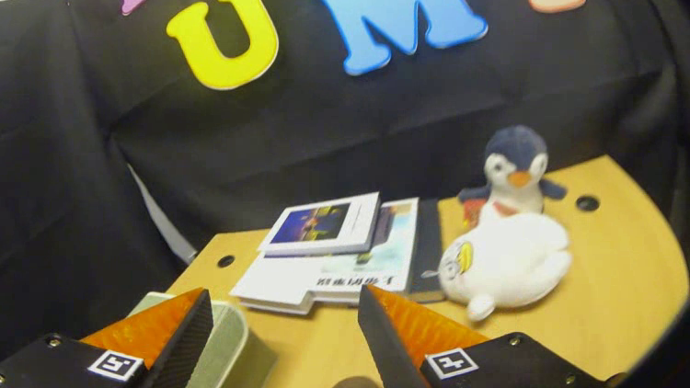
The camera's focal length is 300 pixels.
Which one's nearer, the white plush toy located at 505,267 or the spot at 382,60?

The white plush toy located at 505,267

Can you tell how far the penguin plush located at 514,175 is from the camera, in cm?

38.1 cm

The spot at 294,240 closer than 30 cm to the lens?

No

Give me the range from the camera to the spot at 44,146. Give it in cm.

64.0 cm

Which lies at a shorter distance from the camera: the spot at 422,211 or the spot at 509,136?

The spot at 509,136

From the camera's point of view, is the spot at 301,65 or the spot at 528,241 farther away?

The spot at 301,65

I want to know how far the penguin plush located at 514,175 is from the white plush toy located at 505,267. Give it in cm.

14.4 cm

